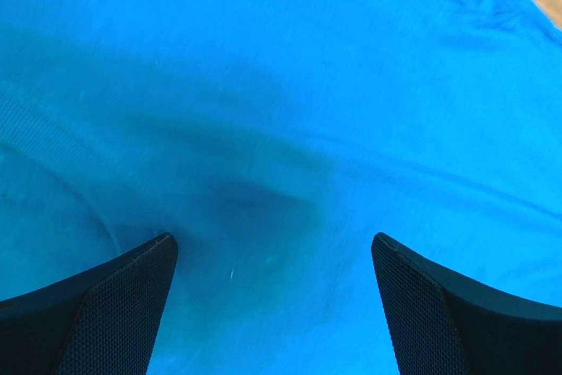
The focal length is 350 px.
Q: What is the distance that the fingertips are from the ribbed collar located at (15, 120)?
[A] 42.1 cm
[B] 10.7 cm
[C] 21.2 cm
[D] 5.4 cm
A: B
